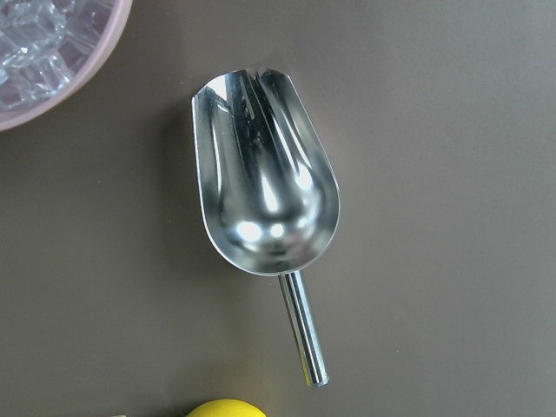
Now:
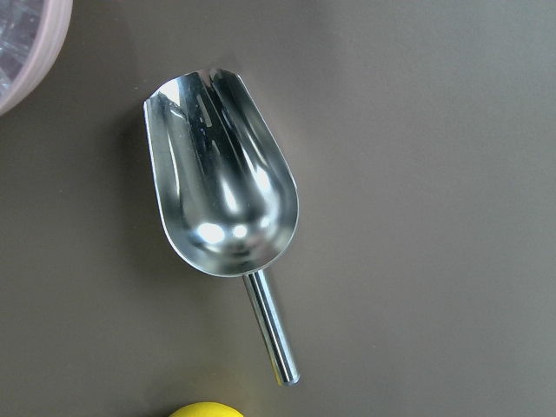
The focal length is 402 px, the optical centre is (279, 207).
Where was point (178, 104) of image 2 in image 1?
[225, 100]
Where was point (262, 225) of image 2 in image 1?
[300, 225]
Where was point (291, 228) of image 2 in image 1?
[330, 230]
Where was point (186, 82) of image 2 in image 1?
[233, 79]
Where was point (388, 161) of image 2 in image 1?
[426, 167]
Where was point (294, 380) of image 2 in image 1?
[324, 382]
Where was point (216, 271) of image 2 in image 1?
[253, 269]
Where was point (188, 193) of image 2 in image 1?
[229, 190]
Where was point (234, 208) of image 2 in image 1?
[274, 207]
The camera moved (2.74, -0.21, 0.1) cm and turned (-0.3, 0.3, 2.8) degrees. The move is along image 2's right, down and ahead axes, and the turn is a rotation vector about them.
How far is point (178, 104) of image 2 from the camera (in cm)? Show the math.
Same point in image 1: (225, 100)
Lens distortion: small
Corrected for the turn = (225, 100) rotated by (0.3, -0.3, -2.8) degrees = (218, 100)
Parallax in x = 218 - 178 = 40 px
Pixels from centre = 218 - 279 = -61 px
Depth = (focal length * move right - pixels from centre * move ahead) / parallax = (402 * 2.74 - (-61) * 0.1) / 40 = (1101.48 - (-6.1)) / 40 = 1107.58 / 40 = 27.7 cm
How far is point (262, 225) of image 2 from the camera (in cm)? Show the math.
Same point in image 1: (300, 225)
Lens distortion: small
Corrected for the turn = (300, 225) rotated by (0.3, -0.3, -2.8) degrees = (299, 222)
Parallax in x = 299 - 262 = 37 px
Pixels from centre = 299 - 279 = 20 px
Depth = (focal length * move right - pixels from centre * move ahead) / parallax = (402 * 2.74 - 20 * 0.1) / 37 = (1101.48 - 2) / 37 = 1099.48 / 37 = 29.7 cm
